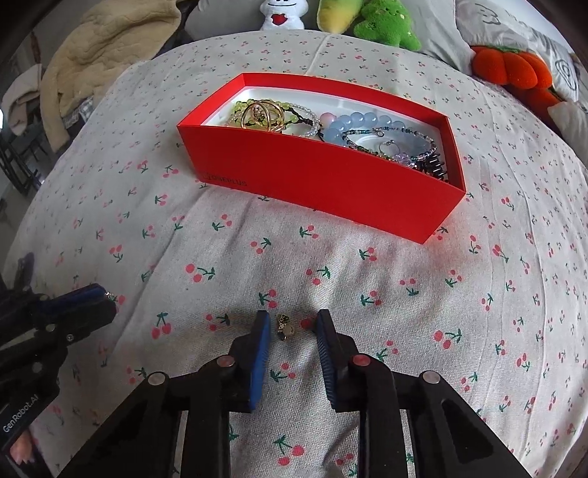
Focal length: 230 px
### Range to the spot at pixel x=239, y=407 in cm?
Estimated at 6.0 cm.

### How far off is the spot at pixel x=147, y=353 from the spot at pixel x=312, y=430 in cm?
Looks like 10.1 cm.

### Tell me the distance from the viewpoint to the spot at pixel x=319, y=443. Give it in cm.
I'd say 7.9 cm.

